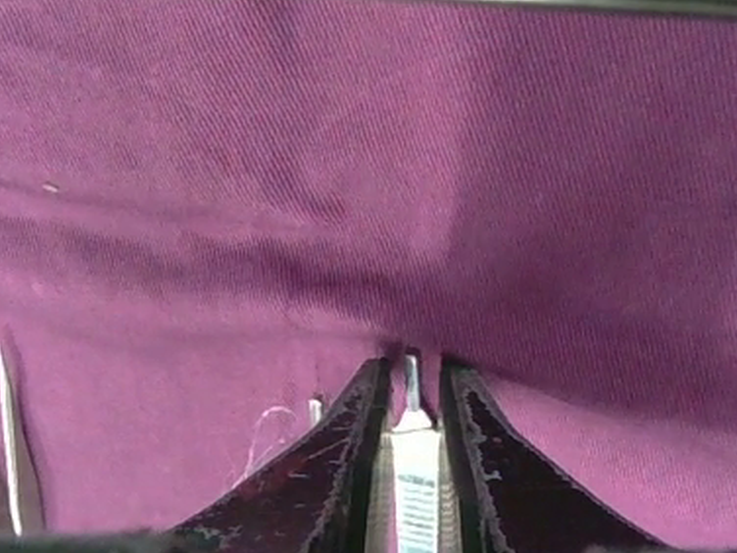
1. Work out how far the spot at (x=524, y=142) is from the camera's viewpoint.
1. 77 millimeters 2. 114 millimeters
2.
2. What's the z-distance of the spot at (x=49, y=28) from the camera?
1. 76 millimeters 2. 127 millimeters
2.
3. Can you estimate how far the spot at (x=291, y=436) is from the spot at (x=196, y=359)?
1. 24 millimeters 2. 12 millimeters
1.
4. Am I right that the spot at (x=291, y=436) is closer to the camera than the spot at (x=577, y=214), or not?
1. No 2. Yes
1.
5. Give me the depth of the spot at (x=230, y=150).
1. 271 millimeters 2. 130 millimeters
2.
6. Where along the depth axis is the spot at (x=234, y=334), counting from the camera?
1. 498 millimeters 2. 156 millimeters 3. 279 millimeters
2.
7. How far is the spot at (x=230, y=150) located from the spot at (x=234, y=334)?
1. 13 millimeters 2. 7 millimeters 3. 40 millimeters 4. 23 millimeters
3.
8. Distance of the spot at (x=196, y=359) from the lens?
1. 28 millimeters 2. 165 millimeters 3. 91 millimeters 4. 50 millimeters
2.
